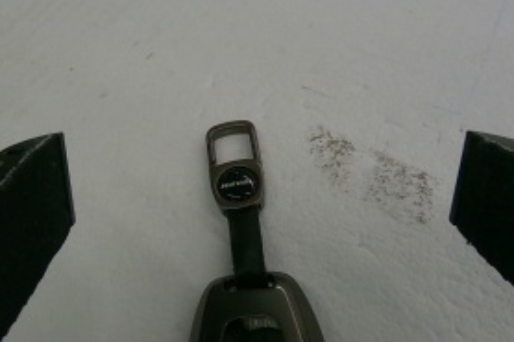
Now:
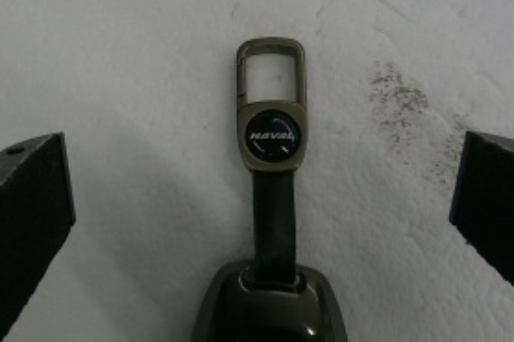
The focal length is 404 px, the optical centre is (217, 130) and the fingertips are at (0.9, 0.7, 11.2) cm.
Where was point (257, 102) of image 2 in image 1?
[224, 163]
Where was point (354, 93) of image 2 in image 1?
[297, 150]
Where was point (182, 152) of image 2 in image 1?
[172, 213]
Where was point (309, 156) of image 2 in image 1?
[271, 198]
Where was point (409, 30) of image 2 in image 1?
[329, 103]
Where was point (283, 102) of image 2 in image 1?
[243, 160]
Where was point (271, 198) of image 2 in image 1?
[242, 227]
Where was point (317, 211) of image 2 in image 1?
[284, 239]
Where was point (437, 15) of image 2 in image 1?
[347, 91]
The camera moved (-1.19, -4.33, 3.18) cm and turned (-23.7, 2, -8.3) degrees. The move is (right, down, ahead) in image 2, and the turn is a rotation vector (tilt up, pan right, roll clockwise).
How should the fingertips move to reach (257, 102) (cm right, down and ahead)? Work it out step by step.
Same point in image 1: (224, 163)
Lens distortion: small
Corrected for the turn = (224, 163) rotated by (23.7, -2, 8.3) degrees = (217, -9)
Disparity in y = -9 - 102 = -111 px
Pixels from centre = -9 - 130 = -139 px
Depth = (focal length · move down - pixels from centre · move ahead) / disparity = (404 · (-4.33) - (-139) · 3.18) / (-111) = (-1749.32 - (-442.02)) / (-111) = -1307.3 / (-111) = 11.8 cm
Right of the camera = (x - centre x) · depth / focal length = (257 - 217) · 11.8 / 404 = 1.2 cm
Down from the camera = (y - centre y) · depth / focal length = (102 - 130) · 11.8 / 404 = -0.8 cm
Offset = (right, down, depth) - fingertips = (1.2, -0.8, 11.8) - (0.9, 0.7, 11.2) = (0.3, -1.5, 0.6) cm
Is that point where the fingertips would close? maybe
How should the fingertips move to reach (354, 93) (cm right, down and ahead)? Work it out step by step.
Same point in image 1: (297, 150)
Lens distortion: small
Corrected for the turn = (297, 150) rotated by (23.7, -2, 8.3) degrees = (296, -11)
Disparity in y = -11 - 93 = -104 px
Pixels from centre = -11 - 130 = -141 px
Depth = (focal length · move down - pixels from centre · move ahead) / disparity = (404 · (-4.33) - (-141) · 3.18) / (-104) = (-1749.32 - (-448.38)) / (-104) = -1300.94 / (-104) = 12.5 cm
Right of the camera = (x - centre x) · depth / focal length = (354 - 217) · 12.5 / 404 = 4.2 cm
Down from the camera = (y - centre y) · depth / focal length = (93 - 130) · 12.5 / 404 = -1.1 cm
Offset = (right, down, depth) - fingertips = (4.2, -1.1, 12.5) - (0.9, 0.7, 11.2) = (3.3, -1.8, 1.3) cm
Is that point where the fingertips would close? no
